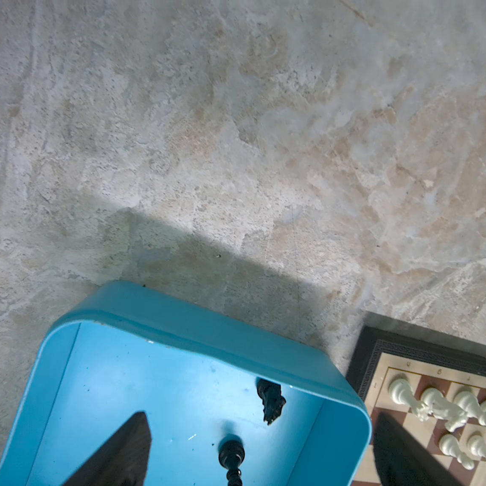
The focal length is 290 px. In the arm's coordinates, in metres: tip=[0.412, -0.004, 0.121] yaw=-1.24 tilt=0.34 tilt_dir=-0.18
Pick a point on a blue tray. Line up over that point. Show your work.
Blue tray: pixel (138, 351)
Going straight down, the gripper lands at: (232, 319)
Offset right in the image: about -0.062 m
Offset up in the image: about -0.022 m
Image right, in the arm's axes = (cos(yaw), sin(yaw)) = (cos(-1.24), sin(-1.24)) = (0.325, -0.946)
Image up, in the arm's axes = (-sin(yaw), cos(yaw)) = (0.946, 0.325)
Move = offset right * image right + offset up * image up = -0.062 * (0.325, -0.946) + (-0.022) * (0.946, 0.325) = (-0.041, 0.052) m
Goal = tip + move = (0.412, -0.004) + (-0.041, 0.052) = (0.371, 0.048) m
Distance to move = sqrt((-0.041)^2 + 0.052^2) = 0.066 m
Lined up to begin with (within 0.02 m)? 0.066 >= 0.02, so no
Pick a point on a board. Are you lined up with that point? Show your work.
Board: pixel (390, 356)
Going straight down, the gripper lands at: (232, 319)
Offset right in the image: about 0.119 m
Offset up in the image: about -0.036 m
Image right, in the arm's axes = (cos(yaw), sin(yaw)) = (cos(-1.24), sin(-1.24)) = (0.325, -0.946)
Image up, in the arm's axes = (-sin(yaw), cos(yaw)) = (0.946, 0.325)
Move = offset right * image right + offset up * image up = 0.119 * (0.325, -0.946) + (-0.036) * (0.946, 0.325) = (0.005, -0.124) m
Goal = tip + move = (0.412, -0.004) + (0.005, -0.124) = (0.417, -0.128) m
Distance to move = sqrt(0.005^2 + (-0.124)^2) = 0.124 m
Lined up (within 0.02 m)? 0.124 >= 0.02, so no
